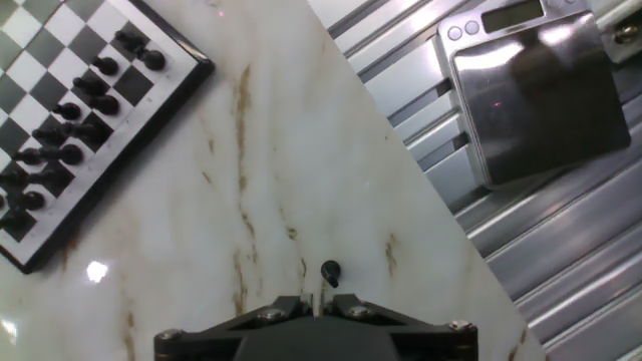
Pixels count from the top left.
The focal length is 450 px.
Is the stray black pawn located at column 329, row 271 less than 29 inches away from where the picture was taken?
Answer: Yes.
Find the distance between the stray black pawn located at column 329, row 271 and point column 179, row 29. [inches]
Answer: 8.4 inches.
From this vantage point, how far off is point column 504, row 136? [inches]
Answer: 12.6 inches.
